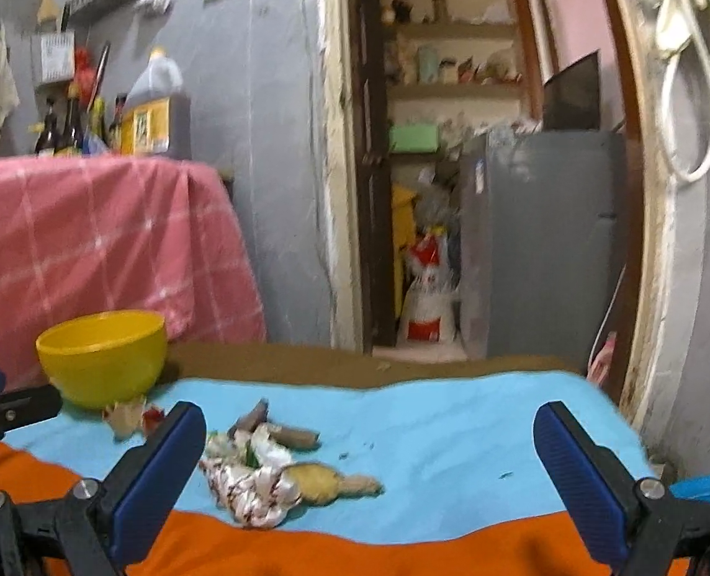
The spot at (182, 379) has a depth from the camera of 333 mm.
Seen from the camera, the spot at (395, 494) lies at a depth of 188 mm.
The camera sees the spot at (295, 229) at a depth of 775 mm.
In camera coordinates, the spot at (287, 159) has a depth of 744 mm.
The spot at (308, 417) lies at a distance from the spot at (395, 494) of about 102 mm.
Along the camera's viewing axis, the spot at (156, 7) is 669 mm out.
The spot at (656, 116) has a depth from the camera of 567 mm.
